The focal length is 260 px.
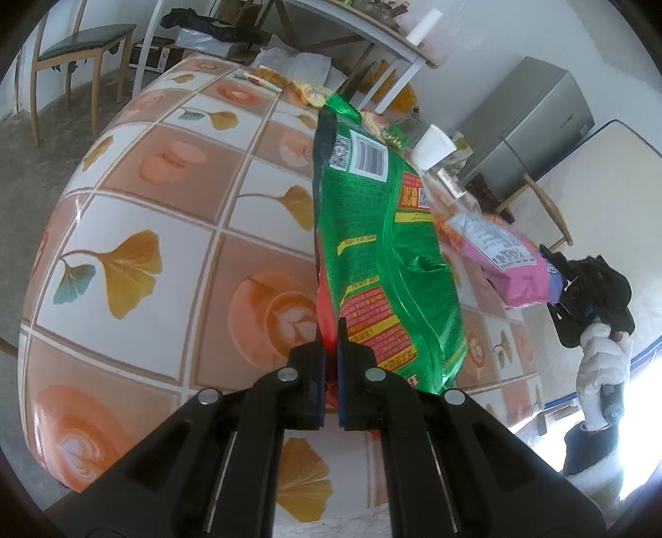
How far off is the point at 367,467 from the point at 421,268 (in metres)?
0.121

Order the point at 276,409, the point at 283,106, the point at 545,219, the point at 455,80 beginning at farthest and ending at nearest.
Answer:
the point at 455,80, the point at 545,219, the point at 283,106, the point at 276,409

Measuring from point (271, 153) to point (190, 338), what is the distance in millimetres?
181

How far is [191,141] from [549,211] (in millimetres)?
1464

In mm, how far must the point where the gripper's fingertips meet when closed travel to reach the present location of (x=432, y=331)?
58

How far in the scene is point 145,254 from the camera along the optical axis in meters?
0.107

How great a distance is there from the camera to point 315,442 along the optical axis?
102 millimetres

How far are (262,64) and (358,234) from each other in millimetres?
1250

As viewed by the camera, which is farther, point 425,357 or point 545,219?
point 545,219

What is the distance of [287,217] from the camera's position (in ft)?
0.595

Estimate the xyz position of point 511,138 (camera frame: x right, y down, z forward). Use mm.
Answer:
(1267, -887, 1323)

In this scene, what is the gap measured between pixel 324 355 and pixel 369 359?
0.017 m

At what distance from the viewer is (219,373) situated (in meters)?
0.099

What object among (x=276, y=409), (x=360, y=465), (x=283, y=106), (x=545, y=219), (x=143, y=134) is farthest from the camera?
(x=545, y=219)

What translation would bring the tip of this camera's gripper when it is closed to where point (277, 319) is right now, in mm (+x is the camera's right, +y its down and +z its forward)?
(-30, -5, 2)

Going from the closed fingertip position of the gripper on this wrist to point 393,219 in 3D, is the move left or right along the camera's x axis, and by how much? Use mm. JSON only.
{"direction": "right", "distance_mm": 35}

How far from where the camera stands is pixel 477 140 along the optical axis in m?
1.605

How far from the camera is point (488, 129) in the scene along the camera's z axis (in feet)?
4.965

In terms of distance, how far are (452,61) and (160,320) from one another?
2.384 m

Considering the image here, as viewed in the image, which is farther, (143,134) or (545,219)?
(545,219)

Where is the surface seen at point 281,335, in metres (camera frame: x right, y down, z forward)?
(-0.027, 0.038, 0.128)

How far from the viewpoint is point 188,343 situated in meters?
0.099

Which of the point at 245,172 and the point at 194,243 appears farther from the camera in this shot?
the point at 245,172

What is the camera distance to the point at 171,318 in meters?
0.100

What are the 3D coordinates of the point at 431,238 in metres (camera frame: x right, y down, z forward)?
(0.065, -0.017, 0.160)

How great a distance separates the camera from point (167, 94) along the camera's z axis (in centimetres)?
18.9

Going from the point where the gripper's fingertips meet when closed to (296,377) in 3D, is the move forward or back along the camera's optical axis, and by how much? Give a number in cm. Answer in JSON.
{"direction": "back", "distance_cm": 5.6}
